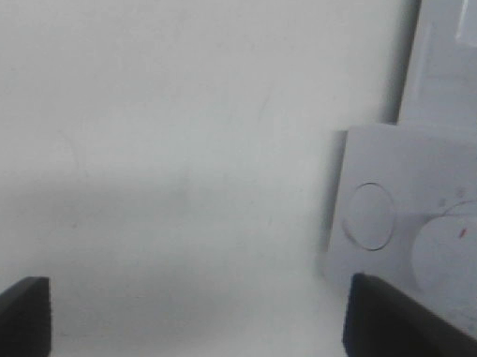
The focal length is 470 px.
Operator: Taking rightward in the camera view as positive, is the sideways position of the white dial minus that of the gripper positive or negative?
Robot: positive
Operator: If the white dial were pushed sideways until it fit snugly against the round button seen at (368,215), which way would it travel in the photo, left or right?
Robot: left
